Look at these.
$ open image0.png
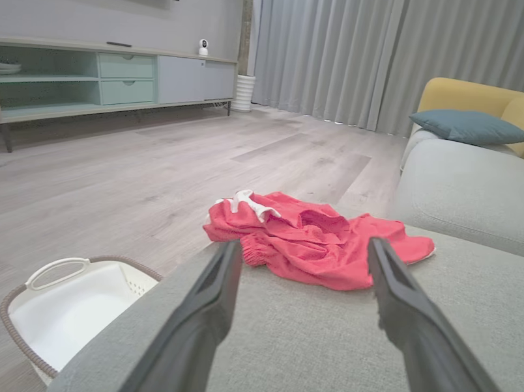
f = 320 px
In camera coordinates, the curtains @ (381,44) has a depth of 3.4 m.
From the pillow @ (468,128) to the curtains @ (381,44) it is 2.3 m.
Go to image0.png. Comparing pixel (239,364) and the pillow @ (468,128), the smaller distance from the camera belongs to pixel (239,364).
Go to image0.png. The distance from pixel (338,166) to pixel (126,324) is 1.9 m.
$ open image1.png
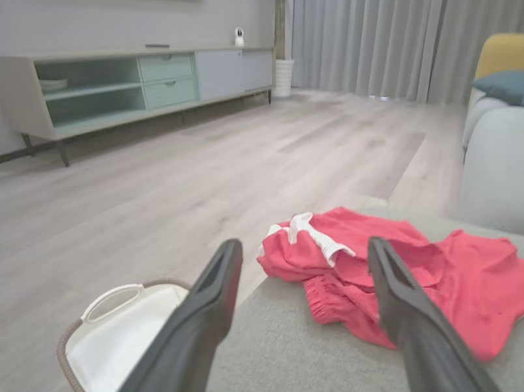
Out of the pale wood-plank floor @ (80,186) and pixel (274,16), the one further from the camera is pixel (274,16).
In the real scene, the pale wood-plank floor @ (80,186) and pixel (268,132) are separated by 1.2 m, point to point.
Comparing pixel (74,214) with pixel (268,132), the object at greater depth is pixel (268,132).
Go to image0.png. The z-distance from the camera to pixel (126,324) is 0.3 m.
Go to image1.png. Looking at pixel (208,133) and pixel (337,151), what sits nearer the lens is pixel (337,151).
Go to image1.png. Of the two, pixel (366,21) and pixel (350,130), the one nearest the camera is pixel (350,130).
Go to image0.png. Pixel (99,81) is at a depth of 2.0 m.
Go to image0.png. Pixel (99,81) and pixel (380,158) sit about 2.0 m from each other.
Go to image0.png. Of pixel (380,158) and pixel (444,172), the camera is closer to pixel (444,172).
